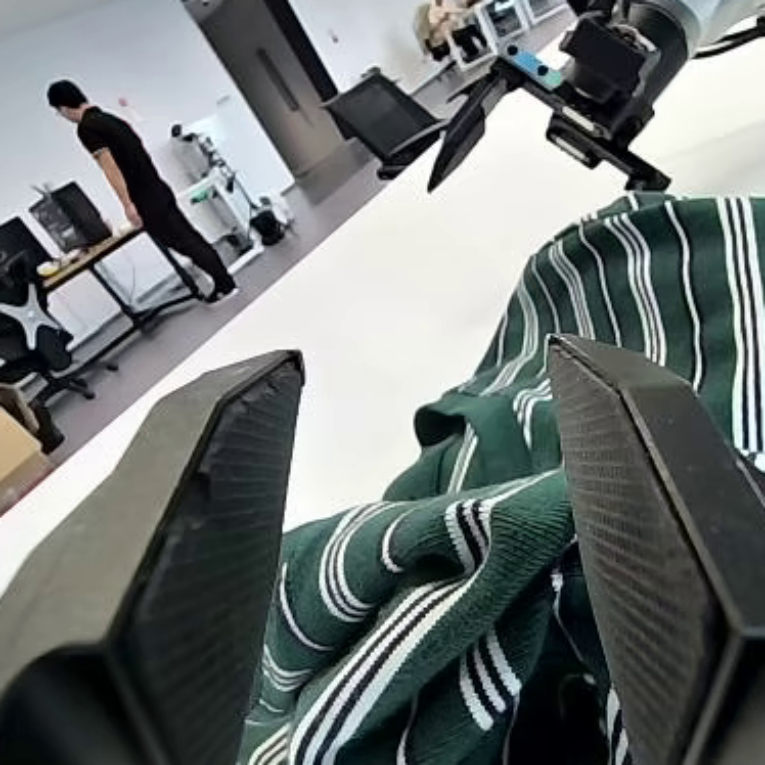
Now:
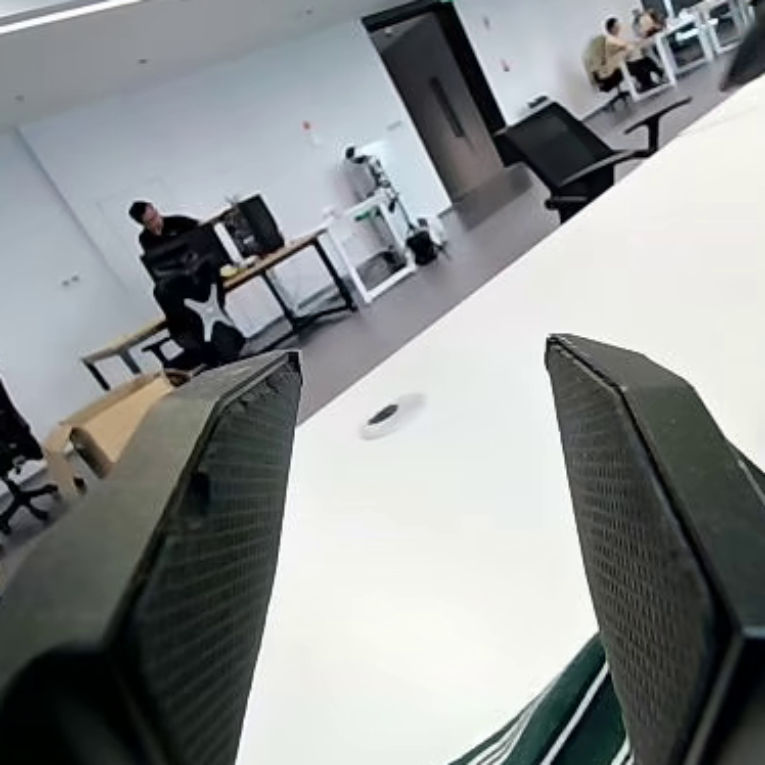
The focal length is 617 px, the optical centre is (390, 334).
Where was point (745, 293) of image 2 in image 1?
[513, 241]
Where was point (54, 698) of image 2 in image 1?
on the gripper
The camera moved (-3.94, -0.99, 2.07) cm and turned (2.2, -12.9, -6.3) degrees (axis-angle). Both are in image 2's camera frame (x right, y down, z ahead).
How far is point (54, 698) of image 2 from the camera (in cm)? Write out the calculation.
Same point in image 1: it moves with the camera, so can't triangulate
Estimated depth ≈ 5.0 cm
